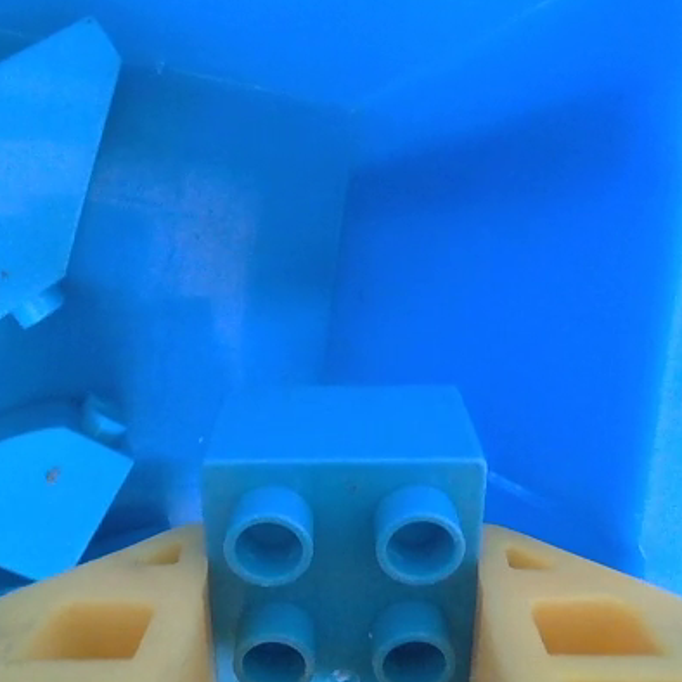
depth from camera for the small blue rectangular brick at (345, 492)
=> ~0.072 m
What would you say the width of the small blue rectangular brick at (345, 492) is?
=> ~0.030 m
